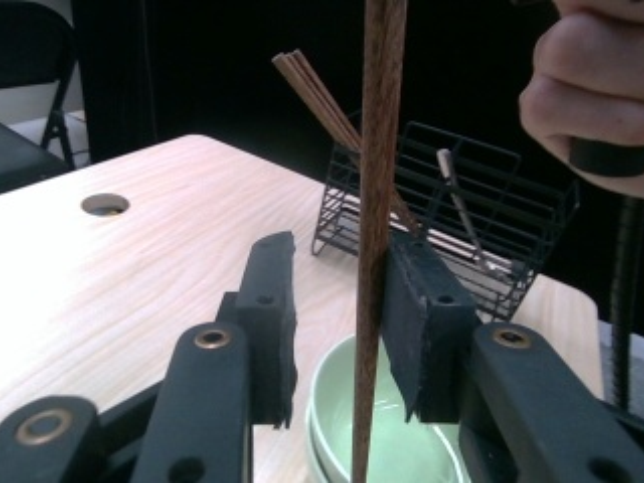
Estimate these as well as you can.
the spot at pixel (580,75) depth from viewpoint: 5.4 inches
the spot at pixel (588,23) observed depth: 5.2 inches
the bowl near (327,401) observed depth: 9.7 inches
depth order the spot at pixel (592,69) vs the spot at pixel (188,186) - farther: The spot at pixel (188,186)
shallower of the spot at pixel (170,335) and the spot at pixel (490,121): The spot at pixel (170,335)
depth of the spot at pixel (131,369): 12.0 inches
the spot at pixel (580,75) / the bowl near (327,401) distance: 7.6 inches
